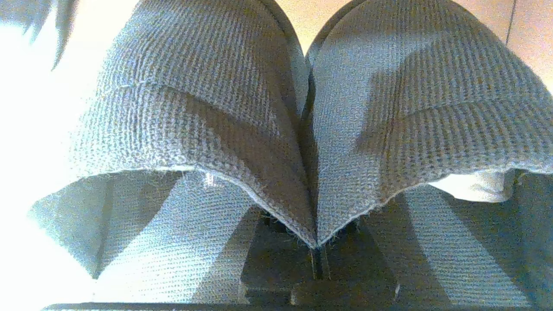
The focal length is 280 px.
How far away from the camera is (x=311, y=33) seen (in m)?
0.253

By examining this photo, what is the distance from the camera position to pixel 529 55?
0.201m

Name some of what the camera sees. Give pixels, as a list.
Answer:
- slippers [302,108]
